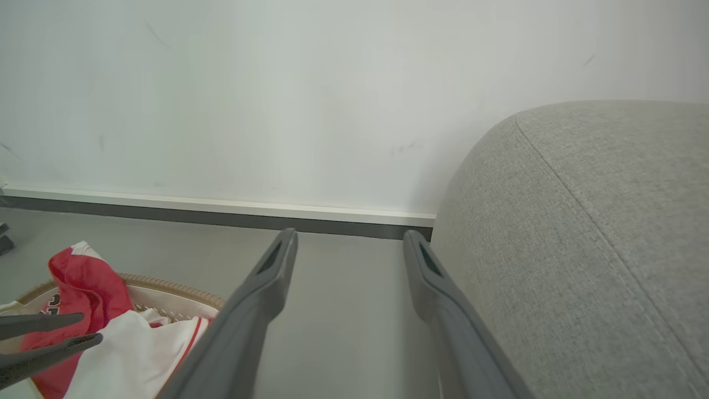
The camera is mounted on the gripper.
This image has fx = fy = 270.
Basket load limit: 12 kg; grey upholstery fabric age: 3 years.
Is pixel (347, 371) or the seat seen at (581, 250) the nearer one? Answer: seat seen at (581, 250)
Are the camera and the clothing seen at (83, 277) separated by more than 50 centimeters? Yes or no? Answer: no
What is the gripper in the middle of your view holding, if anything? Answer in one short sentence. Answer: It isn't holding anything; its two fingers are open and empty.
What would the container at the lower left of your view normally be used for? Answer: Holding laundry or other items
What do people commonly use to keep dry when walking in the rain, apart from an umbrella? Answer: A raincoat
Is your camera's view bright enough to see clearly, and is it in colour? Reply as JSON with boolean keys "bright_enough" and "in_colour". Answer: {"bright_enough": true, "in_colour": true}
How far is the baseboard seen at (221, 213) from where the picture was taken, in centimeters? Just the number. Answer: 59.1
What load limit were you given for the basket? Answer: 12 kg
